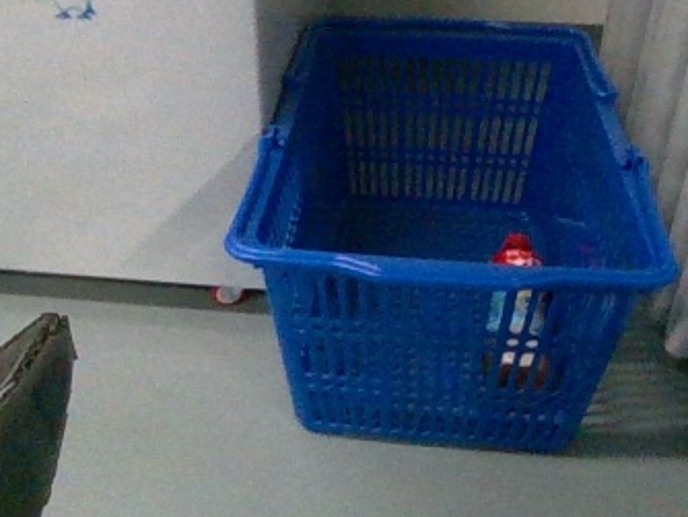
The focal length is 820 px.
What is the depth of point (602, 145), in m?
0.75
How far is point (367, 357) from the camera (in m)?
0.72
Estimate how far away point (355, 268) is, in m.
0.63
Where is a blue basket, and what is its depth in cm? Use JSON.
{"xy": [427, 141], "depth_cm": 100.6}
